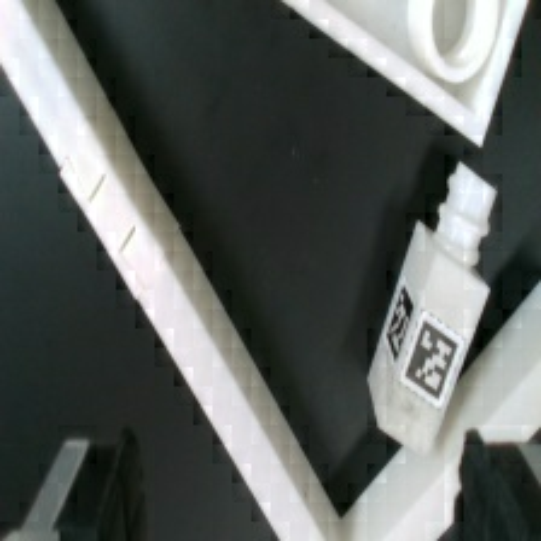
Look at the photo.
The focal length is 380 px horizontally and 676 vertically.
The z-distance from the camera to the white rail at (170, 266) is 194 mm.
The point at (126, 421) lies at roughly 244 mm from the camera.
In the comparison between the point at (486, 199) and the point at (303, 240), the closer to the camera is the point at (486, 199).
